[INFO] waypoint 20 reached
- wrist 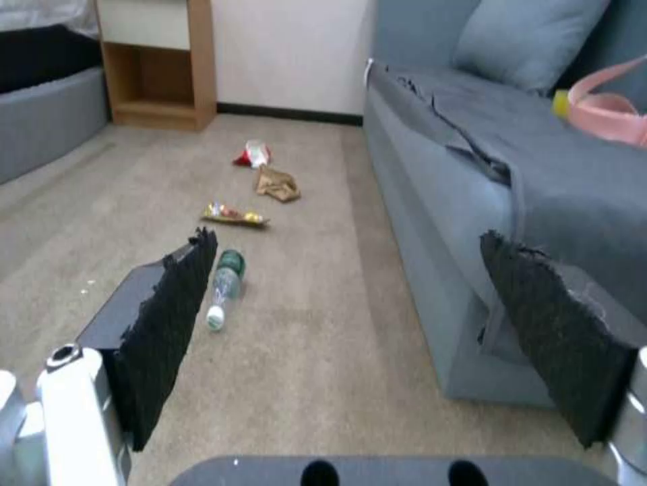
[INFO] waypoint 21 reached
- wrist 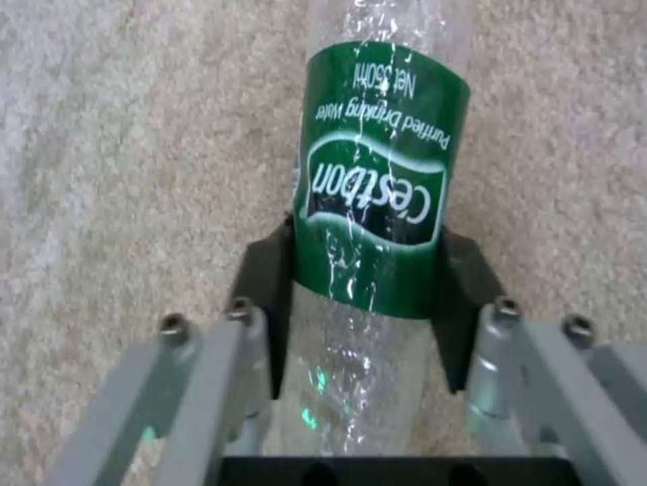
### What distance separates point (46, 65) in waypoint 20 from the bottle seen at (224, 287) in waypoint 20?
110.9 cm

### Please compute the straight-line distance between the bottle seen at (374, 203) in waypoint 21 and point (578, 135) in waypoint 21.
9.5 cm

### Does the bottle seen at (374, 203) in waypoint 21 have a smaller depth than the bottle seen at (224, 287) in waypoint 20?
yep

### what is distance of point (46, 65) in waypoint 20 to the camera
118.9 cm

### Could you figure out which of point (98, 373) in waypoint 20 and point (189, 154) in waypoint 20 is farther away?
point (189, 154) in waypoint 20

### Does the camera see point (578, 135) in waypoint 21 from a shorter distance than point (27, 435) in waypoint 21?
yep

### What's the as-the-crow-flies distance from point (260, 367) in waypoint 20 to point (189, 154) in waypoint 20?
97.3 cm

